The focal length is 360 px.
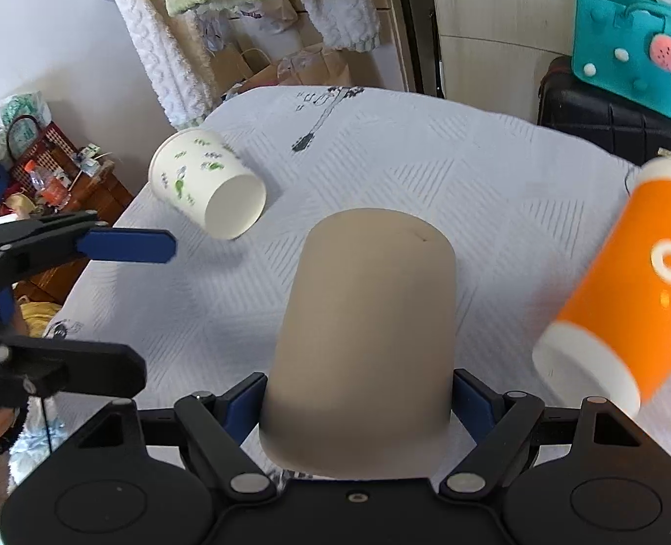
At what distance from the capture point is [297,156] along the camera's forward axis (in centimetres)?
29.1

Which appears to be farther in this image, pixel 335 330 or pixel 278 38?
pixel 278 38

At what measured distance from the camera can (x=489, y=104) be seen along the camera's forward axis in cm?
82.4

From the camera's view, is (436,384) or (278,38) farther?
(278,38)

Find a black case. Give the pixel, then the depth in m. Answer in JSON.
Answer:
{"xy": [612, 124], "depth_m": 0.484}

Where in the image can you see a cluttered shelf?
[33, 179]

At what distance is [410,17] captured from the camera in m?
0.55

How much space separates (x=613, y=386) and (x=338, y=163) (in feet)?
0.77

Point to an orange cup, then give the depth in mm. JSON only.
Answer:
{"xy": [647, 287], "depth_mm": 108}

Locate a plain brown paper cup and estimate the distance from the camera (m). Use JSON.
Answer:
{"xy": [366, 325], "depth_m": 0.111}

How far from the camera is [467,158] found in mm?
246

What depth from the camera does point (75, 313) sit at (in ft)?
0.90

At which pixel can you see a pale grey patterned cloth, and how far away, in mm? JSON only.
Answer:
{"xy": [450, 174], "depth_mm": 242}

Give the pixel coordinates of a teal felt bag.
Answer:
(647, 51)

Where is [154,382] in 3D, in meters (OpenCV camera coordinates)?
(-0.123, 0.072, 0.217)

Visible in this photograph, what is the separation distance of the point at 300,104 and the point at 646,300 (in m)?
0.33

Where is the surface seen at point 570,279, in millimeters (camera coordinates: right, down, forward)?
(135, 2, 180)

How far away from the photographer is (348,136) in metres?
0.29

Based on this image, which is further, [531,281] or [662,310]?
[531,281]

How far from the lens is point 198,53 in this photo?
72.6 cm

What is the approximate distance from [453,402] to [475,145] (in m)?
0.21

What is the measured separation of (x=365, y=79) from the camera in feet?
3.46

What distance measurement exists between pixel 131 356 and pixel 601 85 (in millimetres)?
762
